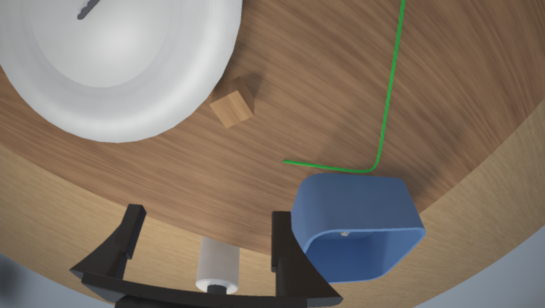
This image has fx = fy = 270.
For this image, determine the depth of the block @ (232, 102). Report lengths in m. Roughly is fine. Format: JSON -> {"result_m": 0.21}
Depth estimate for the bin @ (355, 212), please. Report lengths in m. Roughly is fine. Format: JSON -> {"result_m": 0.27}
What depth would a depth sensor at the camera report for the plate @ (116, 61) (m)? Roughly is fine. Format: JSON -> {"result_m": 0.20}
What's the 3D distance the block @ (232, 102) to the bin @ (355, 212) (m)? Roughly is fine. Format: JSON -> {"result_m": 0.17}
